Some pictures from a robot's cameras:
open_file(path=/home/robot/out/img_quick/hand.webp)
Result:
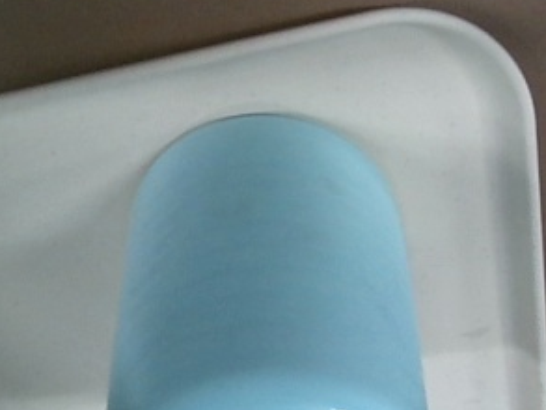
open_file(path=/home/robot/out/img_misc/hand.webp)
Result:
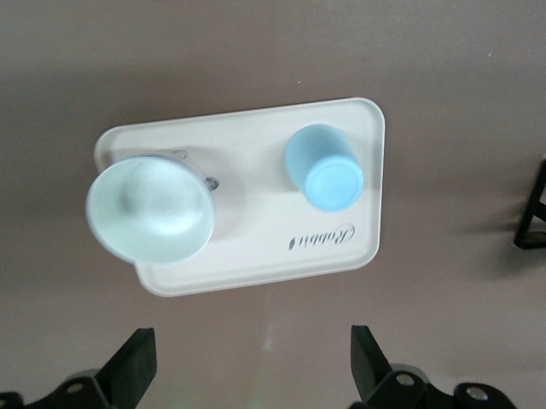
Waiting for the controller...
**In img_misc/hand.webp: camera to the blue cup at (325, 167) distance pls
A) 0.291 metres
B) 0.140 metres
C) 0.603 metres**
A

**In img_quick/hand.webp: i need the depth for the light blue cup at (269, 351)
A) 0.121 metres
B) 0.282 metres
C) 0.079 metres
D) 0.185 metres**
A

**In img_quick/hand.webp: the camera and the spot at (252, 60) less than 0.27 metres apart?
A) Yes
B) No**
A

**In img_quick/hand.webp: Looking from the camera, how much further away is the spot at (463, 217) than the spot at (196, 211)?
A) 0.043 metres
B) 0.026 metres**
A

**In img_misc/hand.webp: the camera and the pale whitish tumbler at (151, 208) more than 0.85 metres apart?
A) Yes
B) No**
B

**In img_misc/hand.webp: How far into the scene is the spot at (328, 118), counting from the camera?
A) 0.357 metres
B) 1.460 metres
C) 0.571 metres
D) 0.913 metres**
A

